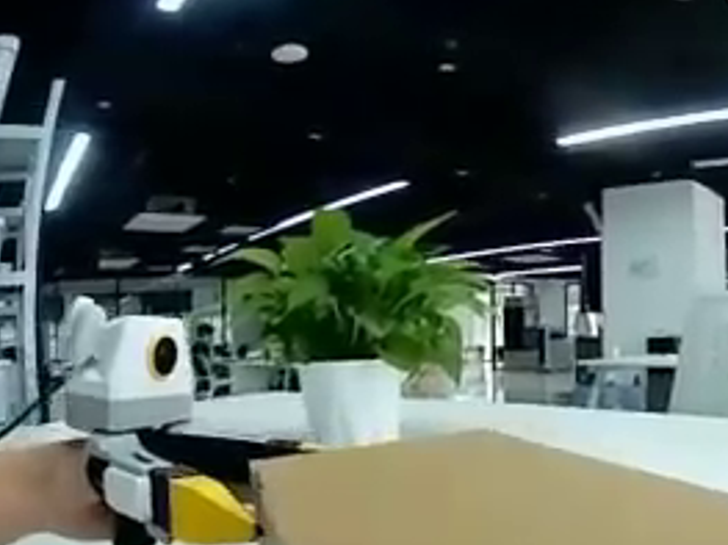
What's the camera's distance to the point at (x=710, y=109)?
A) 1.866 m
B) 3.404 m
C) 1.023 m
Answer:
B
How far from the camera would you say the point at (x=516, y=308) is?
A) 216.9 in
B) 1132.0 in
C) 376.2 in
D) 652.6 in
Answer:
A
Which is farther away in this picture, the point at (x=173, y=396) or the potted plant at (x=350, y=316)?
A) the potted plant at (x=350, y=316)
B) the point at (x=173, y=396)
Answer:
A
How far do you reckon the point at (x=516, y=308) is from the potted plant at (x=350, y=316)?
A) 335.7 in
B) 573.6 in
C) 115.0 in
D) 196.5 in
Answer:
D
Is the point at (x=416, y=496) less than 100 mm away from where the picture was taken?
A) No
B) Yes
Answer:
A
